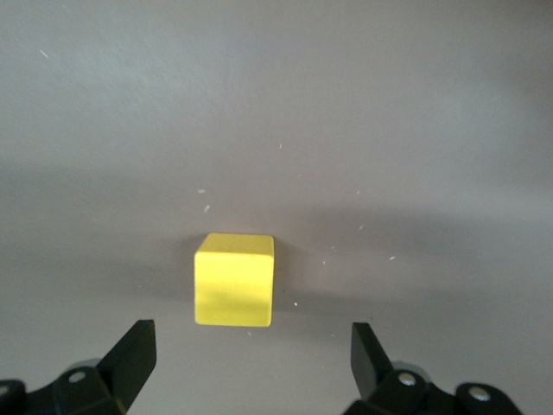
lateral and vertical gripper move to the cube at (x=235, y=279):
0.014 m left and 0.014 m up.
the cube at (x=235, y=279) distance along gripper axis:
0.036 m.
